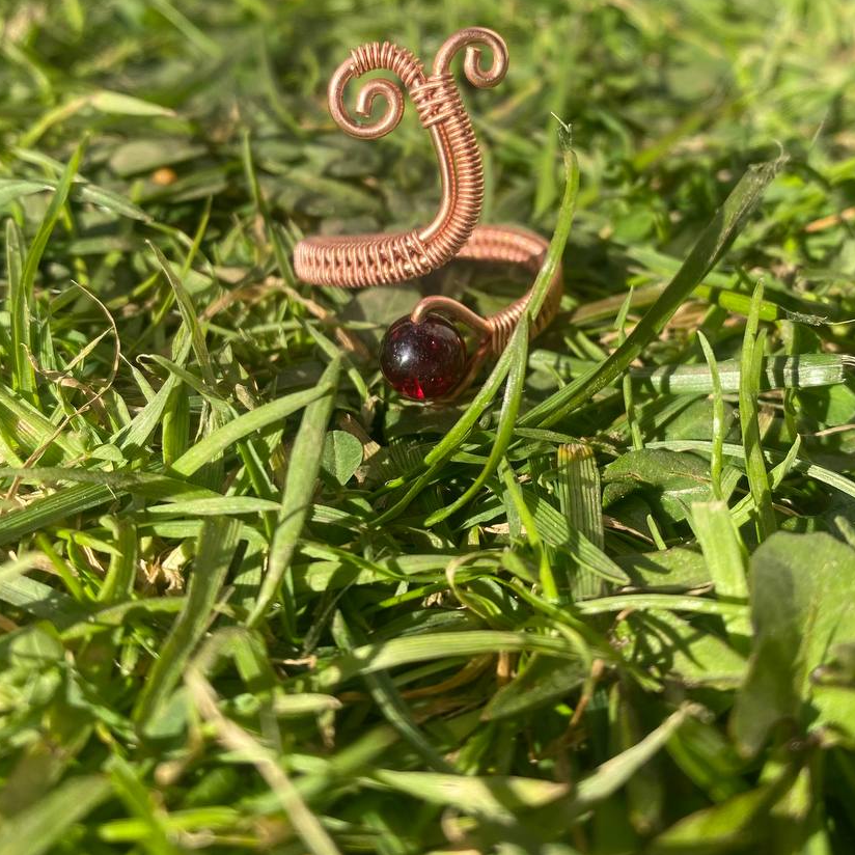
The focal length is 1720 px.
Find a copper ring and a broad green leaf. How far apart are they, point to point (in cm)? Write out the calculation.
Copper ring: pixel (454, 191), depth ≈ 13.4 cm
Broad green leaf: pixel (807, 624), depth ≈ 11.2 cm
Offset across the image ≈ 3.8 cm
Depth offset = 13.4 - 11.2 = 2.2 cm
Total distance = √(offset across the image² + depth offset²) = √(3.8² + 2.2²) = 4.4 cm
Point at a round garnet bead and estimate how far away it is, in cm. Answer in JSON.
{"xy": [422, 358], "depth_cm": 12.9}
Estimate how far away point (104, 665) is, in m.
0.114
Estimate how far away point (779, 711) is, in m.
0.109
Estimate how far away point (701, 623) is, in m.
0.117
